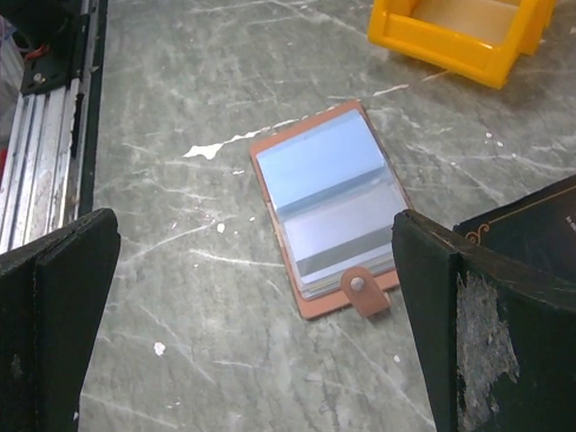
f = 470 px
How far to go forward till I'm level with the black book? Round it.
About 3 in.
can u tell if the black book is left or right of gripper
The answer is right.
